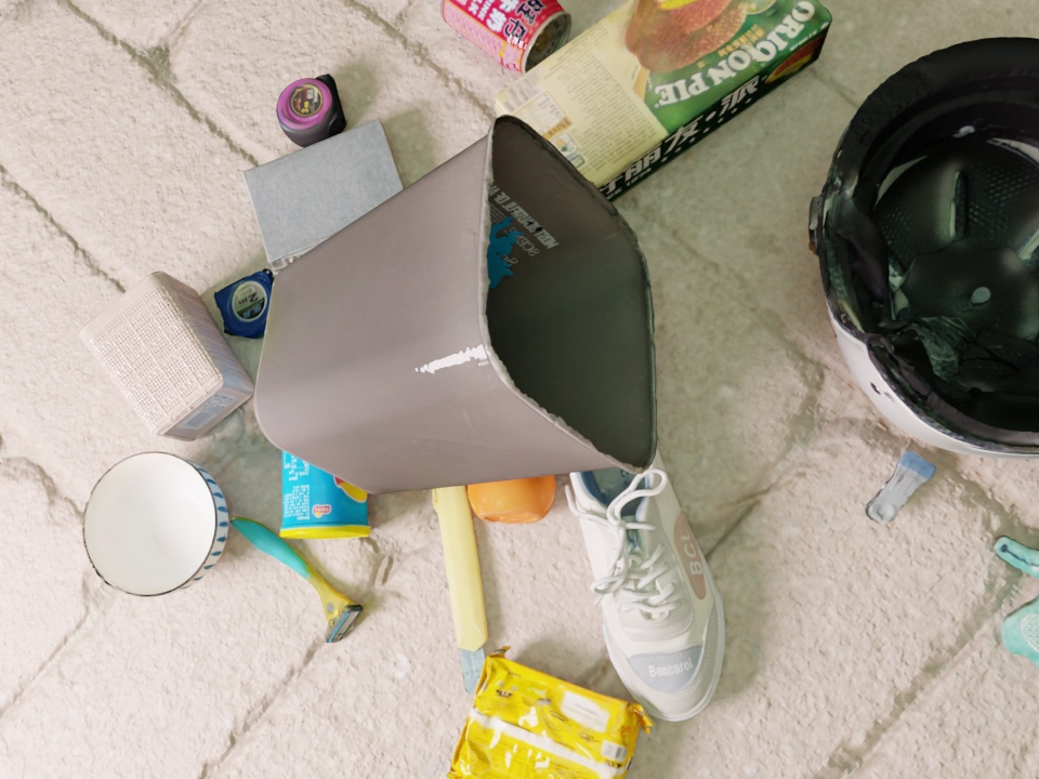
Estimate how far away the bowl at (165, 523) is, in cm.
81.6
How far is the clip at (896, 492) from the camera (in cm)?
71.4
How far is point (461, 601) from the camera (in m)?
0.767
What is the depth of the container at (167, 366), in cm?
83.0
